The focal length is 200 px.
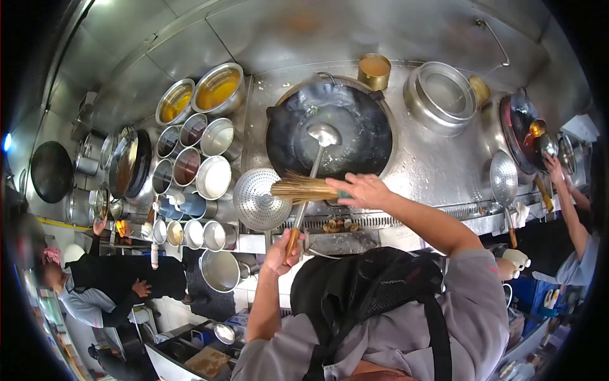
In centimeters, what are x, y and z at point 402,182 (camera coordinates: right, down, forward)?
(39.4, -1.5, 73.2)

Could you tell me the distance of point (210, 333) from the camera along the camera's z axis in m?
1.240

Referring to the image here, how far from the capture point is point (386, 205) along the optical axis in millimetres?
440

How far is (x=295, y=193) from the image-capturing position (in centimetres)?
56.3

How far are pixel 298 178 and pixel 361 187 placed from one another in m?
0.187

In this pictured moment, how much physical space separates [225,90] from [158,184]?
0.592 m

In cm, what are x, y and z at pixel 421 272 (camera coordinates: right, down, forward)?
(21.1, 15.7, 28.7)

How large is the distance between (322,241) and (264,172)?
33.7cm

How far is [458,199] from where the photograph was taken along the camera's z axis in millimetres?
669

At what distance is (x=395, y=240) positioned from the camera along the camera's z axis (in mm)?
642

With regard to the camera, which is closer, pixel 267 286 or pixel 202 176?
pixel 267 286

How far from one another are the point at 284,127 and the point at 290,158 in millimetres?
120

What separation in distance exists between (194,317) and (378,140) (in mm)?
2203

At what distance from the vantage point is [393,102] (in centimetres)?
79.2

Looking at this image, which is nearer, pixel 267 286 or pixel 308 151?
pixel 267 286

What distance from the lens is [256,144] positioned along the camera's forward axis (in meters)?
0.888

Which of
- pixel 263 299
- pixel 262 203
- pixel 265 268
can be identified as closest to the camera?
pixel 263 299

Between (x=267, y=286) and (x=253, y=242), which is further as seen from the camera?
(x=253, y=242)

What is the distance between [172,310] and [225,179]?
201.7 centimetres

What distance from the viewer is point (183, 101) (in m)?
0.856

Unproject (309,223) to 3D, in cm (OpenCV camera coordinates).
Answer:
(1.8, 15.0, 78.4)

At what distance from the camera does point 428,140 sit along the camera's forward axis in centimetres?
73.0

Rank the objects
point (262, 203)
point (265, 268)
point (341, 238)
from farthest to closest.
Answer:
point (262, 203)
point (341, 238)
point (265, 268)
